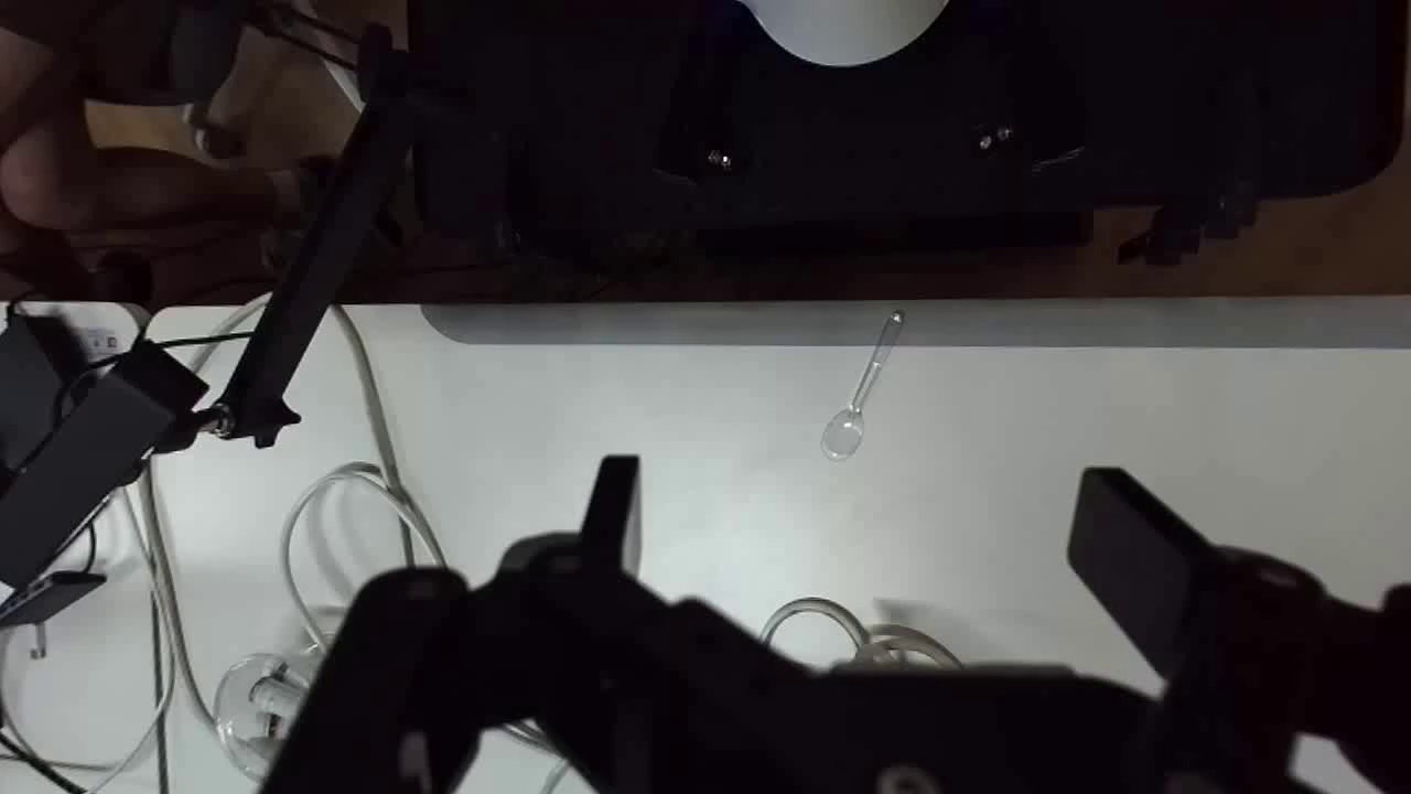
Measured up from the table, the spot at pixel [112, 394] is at 32.4 cm.
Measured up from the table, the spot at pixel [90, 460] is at 32.1 cm.
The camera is 61.4 cm above the table.
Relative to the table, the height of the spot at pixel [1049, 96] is 1.6 cm.
